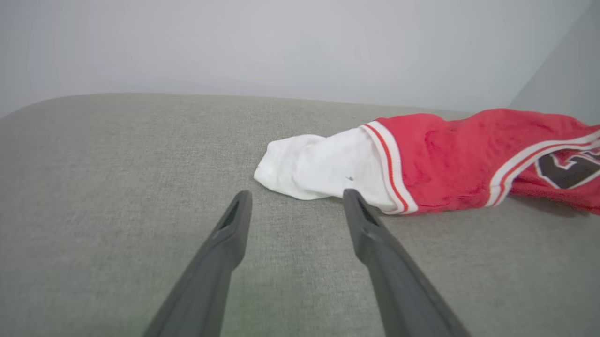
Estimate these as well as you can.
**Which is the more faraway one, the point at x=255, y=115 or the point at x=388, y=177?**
The point at x=255, y=115

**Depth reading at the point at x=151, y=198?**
192 mm

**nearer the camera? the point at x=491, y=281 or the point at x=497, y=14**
The point at x=491, y=281

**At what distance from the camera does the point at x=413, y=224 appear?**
198 mm

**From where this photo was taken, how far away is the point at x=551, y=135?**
221 mm

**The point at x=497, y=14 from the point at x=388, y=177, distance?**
520 mm

